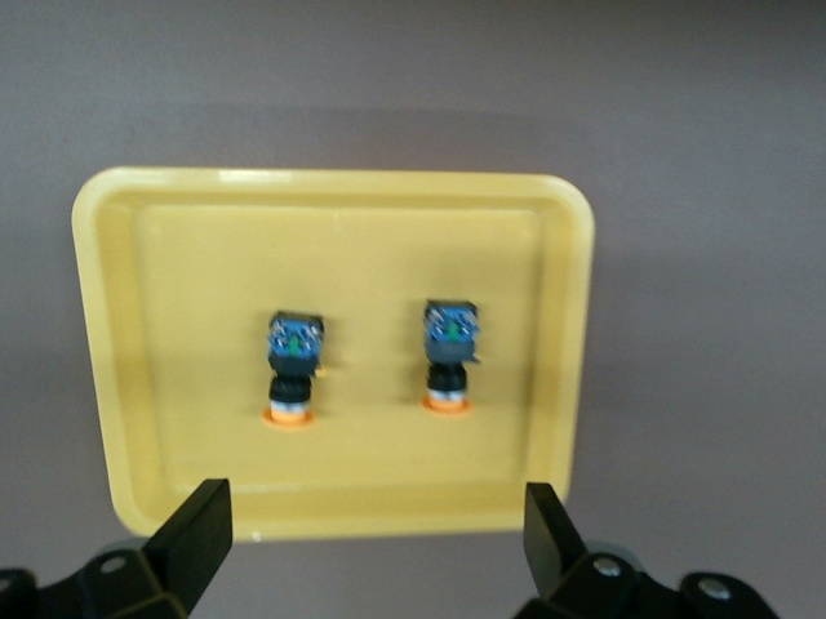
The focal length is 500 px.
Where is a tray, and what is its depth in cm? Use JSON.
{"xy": [195, 335], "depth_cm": 35.7}
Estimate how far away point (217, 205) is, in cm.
33.8
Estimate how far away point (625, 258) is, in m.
0.37
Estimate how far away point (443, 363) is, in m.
0.35
